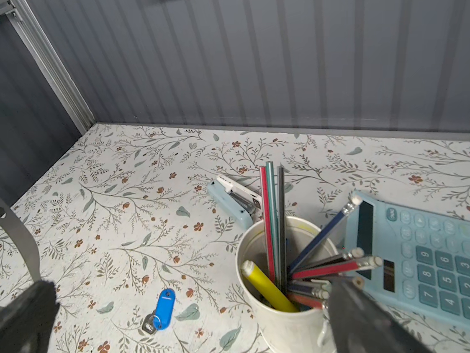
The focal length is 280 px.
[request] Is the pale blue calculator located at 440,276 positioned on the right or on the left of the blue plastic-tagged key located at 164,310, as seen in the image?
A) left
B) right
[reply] B
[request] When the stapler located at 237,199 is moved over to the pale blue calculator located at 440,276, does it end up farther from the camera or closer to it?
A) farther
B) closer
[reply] B
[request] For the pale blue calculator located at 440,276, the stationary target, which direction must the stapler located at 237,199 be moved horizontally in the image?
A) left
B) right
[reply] B
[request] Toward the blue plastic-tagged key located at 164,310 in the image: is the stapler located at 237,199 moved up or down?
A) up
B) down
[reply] B
